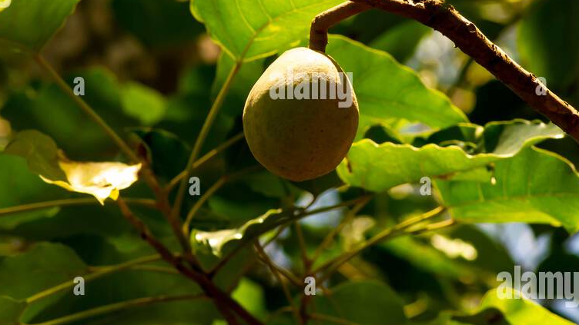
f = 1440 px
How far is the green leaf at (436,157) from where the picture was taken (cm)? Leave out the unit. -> 65.7
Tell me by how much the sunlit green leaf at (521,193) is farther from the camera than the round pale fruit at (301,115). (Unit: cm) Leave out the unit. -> 14.3
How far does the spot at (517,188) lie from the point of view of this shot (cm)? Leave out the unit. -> 69.3
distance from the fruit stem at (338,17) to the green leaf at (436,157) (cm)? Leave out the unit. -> 11.6
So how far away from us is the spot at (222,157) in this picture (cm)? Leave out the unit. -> 77.9
